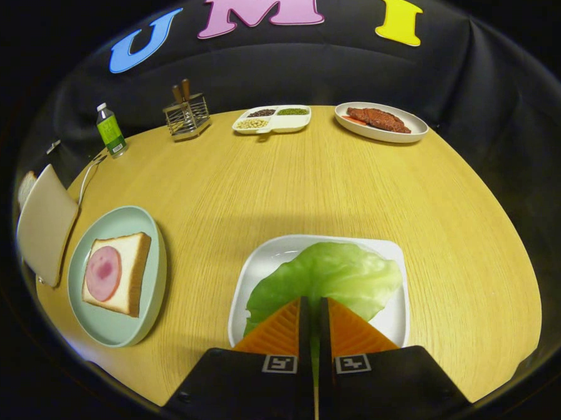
the white square tray at (262,264) range from camera:
7.0 in.
viewer distance to the round pale green plate:
5.4 in.
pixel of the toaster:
Toaster not visible.
